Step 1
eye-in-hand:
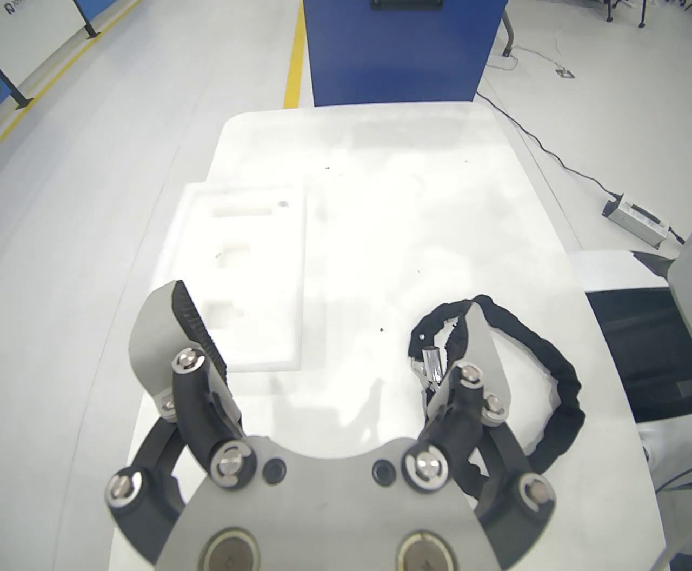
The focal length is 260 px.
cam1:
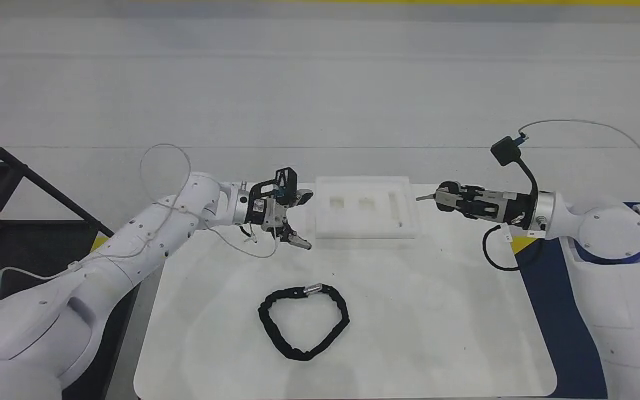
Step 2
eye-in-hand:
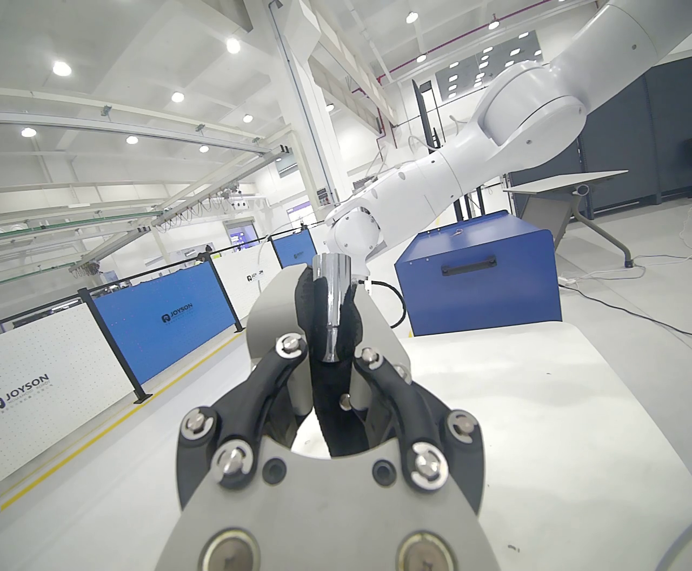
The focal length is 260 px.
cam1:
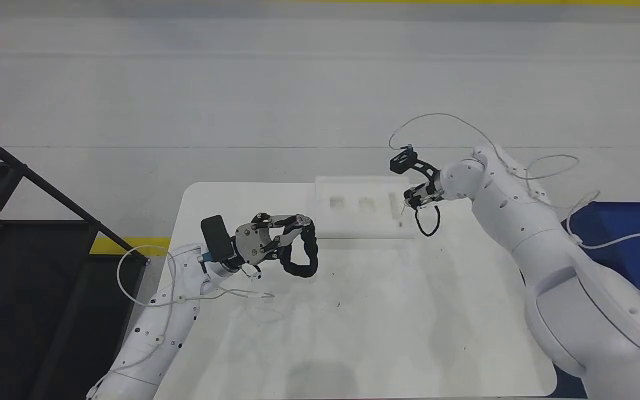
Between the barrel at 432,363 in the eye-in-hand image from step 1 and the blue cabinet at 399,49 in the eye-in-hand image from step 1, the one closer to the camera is the barrel.
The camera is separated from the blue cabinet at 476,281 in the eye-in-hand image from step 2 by 721 millimetres.
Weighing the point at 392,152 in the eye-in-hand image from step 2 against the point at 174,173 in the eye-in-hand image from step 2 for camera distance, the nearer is the point at 174,173 in the eye-in-hand image from step 2.
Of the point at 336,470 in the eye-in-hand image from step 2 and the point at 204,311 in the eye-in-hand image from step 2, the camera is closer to the point at 336,470 in the eye-in-hand image from step 2.
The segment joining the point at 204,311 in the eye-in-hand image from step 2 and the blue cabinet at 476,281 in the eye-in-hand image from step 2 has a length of 3278 millimetres.
